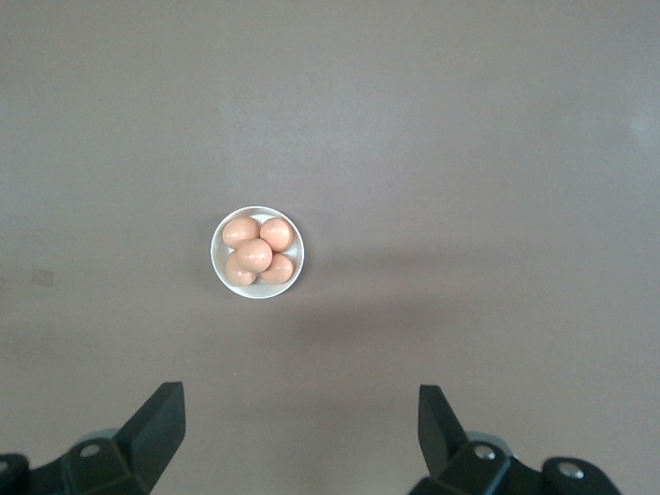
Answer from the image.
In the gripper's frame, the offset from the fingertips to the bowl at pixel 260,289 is 3.2 in left, 1.4 in down and 14.2 in forward.
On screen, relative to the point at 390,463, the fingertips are higher.
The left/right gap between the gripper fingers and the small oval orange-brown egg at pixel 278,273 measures 2.1 in left.
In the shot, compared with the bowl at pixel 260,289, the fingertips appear lower.
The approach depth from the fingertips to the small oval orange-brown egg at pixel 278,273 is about 13.8 in.
